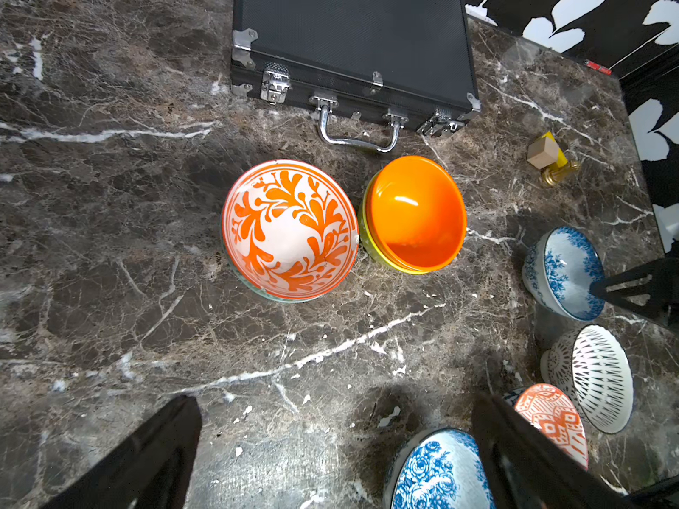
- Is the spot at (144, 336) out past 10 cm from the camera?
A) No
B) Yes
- B
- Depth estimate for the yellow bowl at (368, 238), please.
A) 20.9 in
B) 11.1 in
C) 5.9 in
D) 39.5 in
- B
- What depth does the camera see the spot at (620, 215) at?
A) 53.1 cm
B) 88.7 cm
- A
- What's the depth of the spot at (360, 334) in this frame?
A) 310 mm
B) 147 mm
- A
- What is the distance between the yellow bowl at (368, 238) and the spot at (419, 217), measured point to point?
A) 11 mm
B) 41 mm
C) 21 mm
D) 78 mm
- D
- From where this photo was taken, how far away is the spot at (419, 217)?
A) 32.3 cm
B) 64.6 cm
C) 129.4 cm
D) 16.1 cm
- A
